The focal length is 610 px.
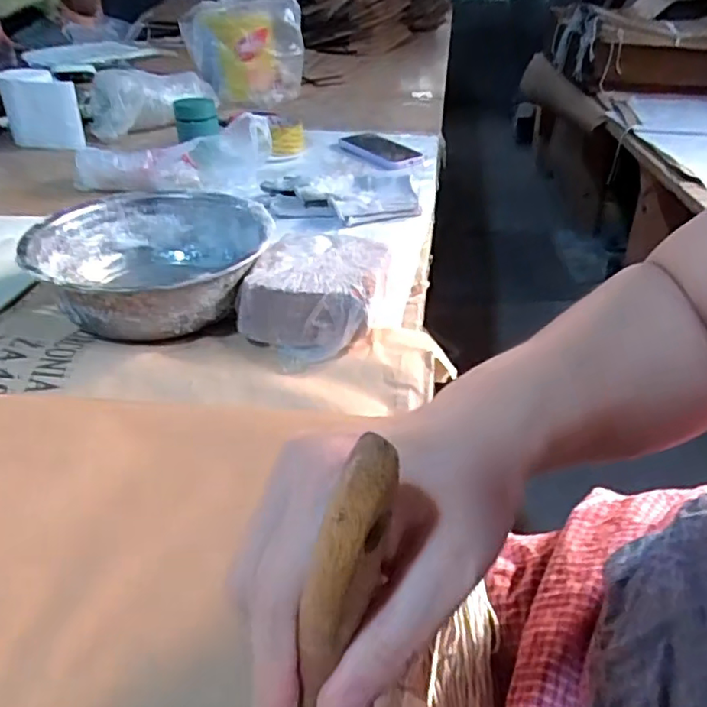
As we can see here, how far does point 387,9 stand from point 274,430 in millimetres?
1753

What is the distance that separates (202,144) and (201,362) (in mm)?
474

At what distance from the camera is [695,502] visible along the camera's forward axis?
12.96 inches

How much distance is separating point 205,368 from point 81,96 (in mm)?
1039

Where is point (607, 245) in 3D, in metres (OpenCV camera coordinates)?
(0.911, -0.388, 2.176)

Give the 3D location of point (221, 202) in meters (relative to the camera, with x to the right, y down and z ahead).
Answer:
(-0.143, -0.163, 0.662)

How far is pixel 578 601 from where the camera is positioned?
39.1 centimetres

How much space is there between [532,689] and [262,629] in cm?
25.3

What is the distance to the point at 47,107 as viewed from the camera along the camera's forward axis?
1.11 metres

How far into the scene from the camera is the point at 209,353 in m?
0.54

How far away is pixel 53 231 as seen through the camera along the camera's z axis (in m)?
0.60

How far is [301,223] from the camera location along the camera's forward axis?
2.613 ft

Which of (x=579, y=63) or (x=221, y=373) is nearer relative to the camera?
(x=221, y=373)

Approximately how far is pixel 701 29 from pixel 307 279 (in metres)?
2.00

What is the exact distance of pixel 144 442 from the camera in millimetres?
427

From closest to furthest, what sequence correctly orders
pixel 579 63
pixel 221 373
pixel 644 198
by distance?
pixel 221 373
pixel 644 198
pixel 579 63

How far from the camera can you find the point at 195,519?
368 mm

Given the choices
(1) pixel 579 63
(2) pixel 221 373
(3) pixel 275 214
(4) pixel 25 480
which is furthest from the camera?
(1) pixel 579 63

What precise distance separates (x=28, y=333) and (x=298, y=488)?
46.0 cm

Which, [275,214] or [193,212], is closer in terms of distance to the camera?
[193,212]

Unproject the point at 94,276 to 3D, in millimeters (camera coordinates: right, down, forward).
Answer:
(-269, -81, 642)

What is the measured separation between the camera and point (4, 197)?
2.913ft
